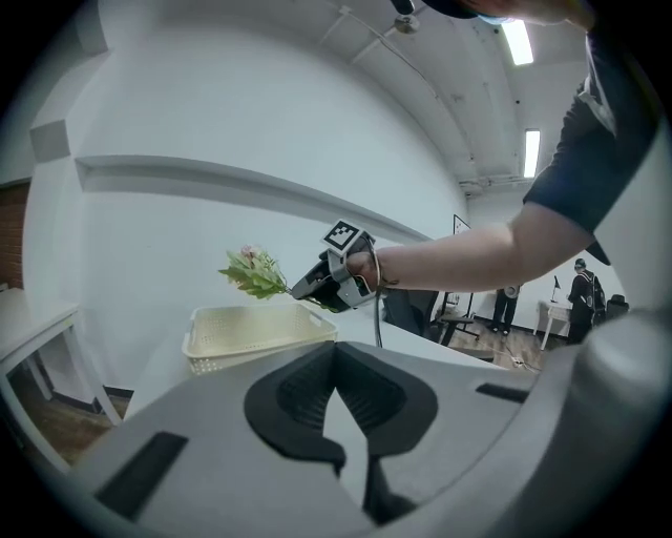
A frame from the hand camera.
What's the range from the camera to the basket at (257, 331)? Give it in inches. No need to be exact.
about 19 inches
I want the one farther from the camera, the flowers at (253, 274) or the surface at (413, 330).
the surface at (413, 330)
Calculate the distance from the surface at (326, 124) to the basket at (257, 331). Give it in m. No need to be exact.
about 1.31 metres
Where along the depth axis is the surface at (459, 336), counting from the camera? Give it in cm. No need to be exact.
about 221 centimetres
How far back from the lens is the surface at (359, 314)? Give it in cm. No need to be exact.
about 93 centimetres
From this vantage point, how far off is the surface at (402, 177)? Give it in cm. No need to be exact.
about 145 centimetres
